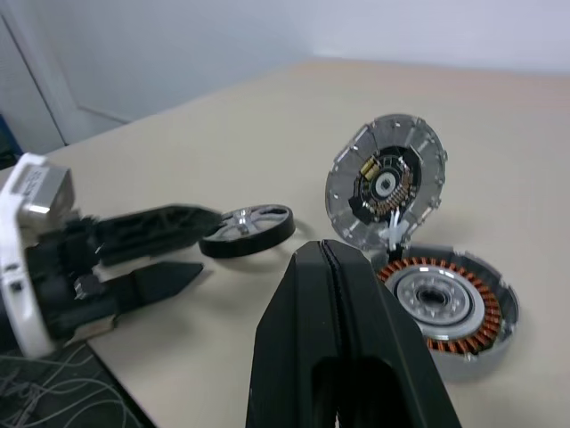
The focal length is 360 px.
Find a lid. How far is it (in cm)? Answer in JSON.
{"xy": [386, 177], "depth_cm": 22.4}
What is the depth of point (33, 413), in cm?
104.2
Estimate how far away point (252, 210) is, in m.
0.310
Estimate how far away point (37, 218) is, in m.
0.201
